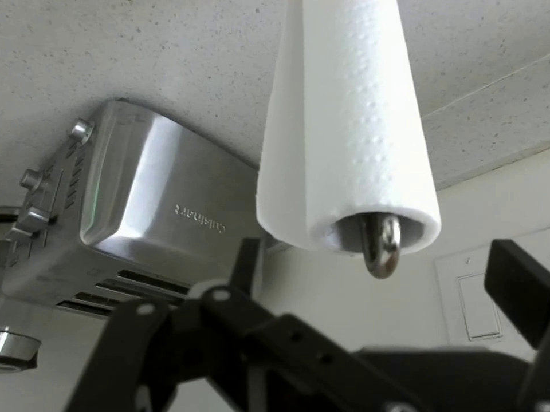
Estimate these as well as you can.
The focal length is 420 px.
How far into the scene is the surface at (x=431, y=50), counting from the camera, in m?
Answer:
around 0.453 metres
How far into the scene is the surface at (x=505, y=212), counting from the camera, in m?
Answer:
around 0.440 metres
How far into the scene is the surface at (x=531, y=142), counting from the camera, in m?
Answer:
around 0.437 metres
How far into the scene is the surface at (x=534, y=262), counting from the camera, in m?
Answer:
around 0.132 metres
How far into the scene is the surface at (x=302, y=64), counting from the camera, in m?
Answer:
around 0.223 metres
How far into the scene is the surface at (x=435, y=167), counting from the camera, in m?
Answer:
around 0.508 metres
